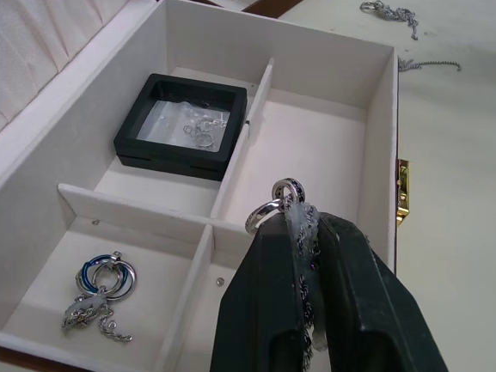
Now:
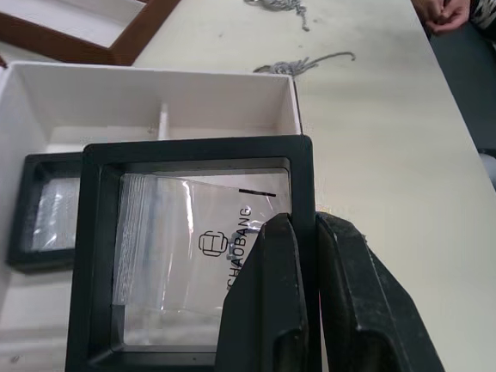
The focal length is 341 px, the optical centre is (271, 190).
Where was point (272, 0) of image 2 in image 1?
[387, 9]
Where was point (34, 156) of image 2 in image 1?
[157, 76]
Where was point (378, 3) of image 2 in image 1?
[495, 29]
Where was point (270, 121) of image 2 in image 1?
[365, 99]
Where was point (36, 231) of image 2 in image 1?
[141, 131]
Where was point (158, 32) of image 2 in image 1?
[278, 19]
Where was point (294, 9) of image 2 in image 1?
[406, 21]
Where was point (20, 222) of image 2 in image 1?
[131, 119]
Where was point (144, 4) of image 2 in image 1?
out of view
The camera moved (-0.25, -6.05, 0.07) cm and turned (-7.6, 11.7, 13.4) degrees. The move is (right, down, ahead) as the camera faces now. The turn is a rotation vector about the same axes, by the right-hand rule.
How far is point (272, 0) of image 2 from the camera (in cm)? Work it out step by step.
Same point in image 1: (387, 9)
Lens distortion: small
With the camera's turn undone = (387, 9) rotated by (7.6, -11.7, -13.4) degrees = (269, -61)
Parallax in y = -61 - 0 = -61 px
Pixels from centre = -61 - 190 = -251 px
Depth = (focal length * move down - pixels from centre * move ahead) / parallax = (341 * (-6.05) - (-251) * 0.07) / (-61) = (-2063.05 - (-17.57)) / (-61) = -2045.48 / (-61) = 33.5 cm
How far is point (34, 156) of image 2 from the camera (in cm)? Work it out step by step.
Same point in image 1: (157, 76)
Lens distortion: small
With the camera's turn undone = (157, 76) rotated by (7.6, -11.7, -13.4) degrees = (30, 52)
Parallax in y = 52 - 156 = -104 px
Pixels from centre = 52 - 190 = -138 px
Depth = (focal length * move down - pixels from centre * move ahead) / parallax = (341 * (-6.05) - (-138) * 0.07) / (-104) = (-2063.05 - (-9.66)) / (-104) = -2053.39 / (-104) = 19.7 cm
